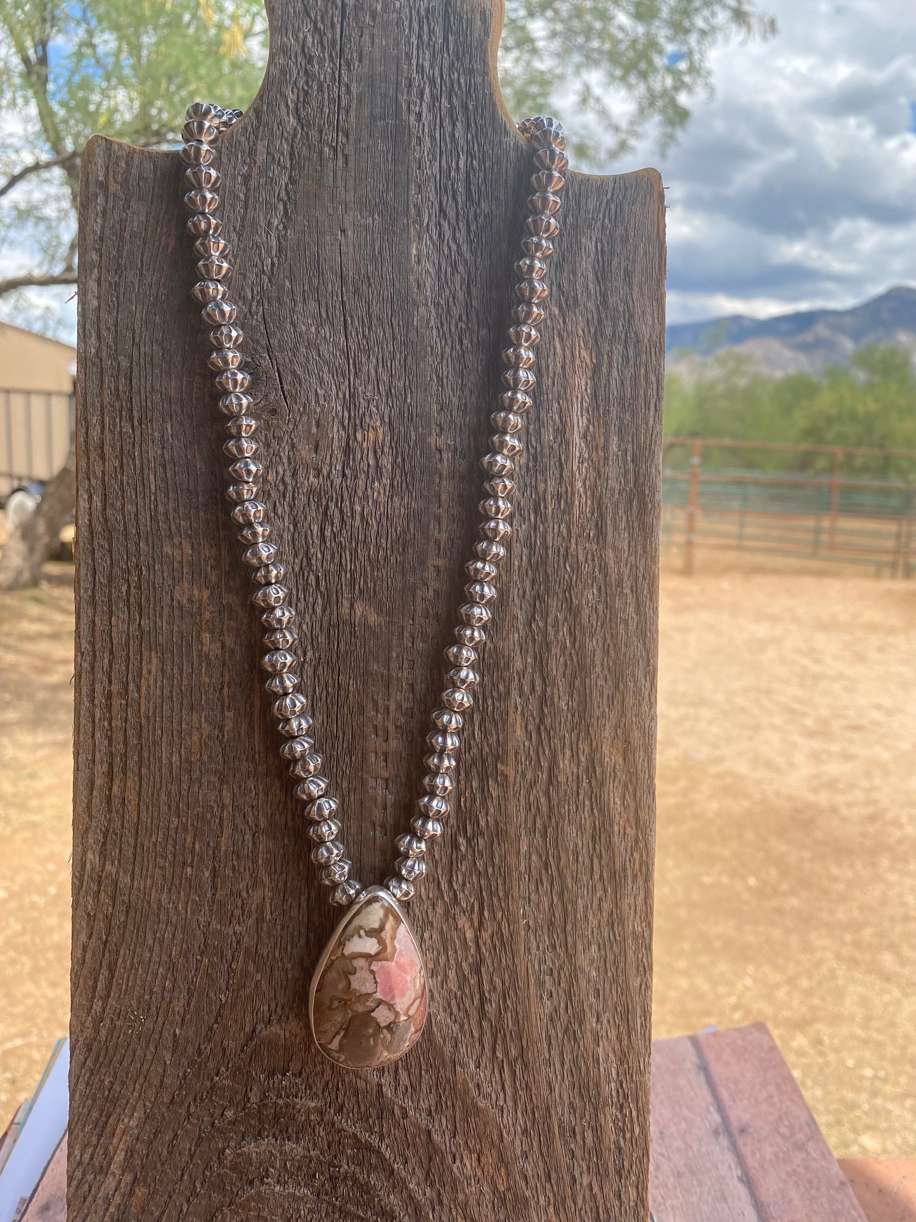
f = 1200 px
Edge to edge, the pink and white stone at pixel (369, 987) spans 2.6cm.
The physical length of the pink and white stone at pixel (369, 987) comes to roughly 4.3cm.
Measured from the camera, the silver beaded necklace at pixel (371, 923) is 28.3cm away.
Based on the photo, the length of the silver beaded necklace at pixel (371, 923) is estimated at 22.6cm.
